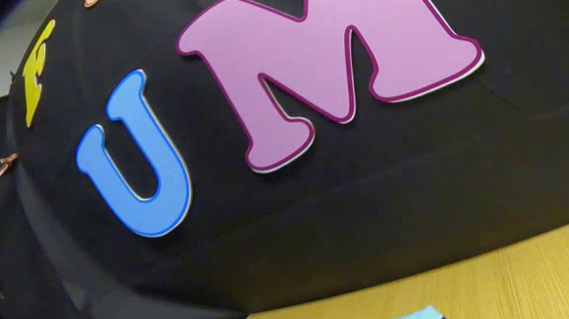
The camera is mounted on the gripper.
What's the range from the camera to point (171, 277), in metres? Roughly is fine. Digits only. 0.66
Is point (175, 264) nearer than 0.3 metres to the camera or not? No.
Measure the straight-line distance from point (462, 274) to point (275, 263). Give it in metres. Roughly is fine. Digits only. 0.34
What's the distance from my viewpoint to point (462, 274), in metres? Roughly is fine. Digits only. 0.39
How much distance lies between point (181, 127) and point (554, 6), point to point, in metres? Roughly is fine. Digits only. 0.58
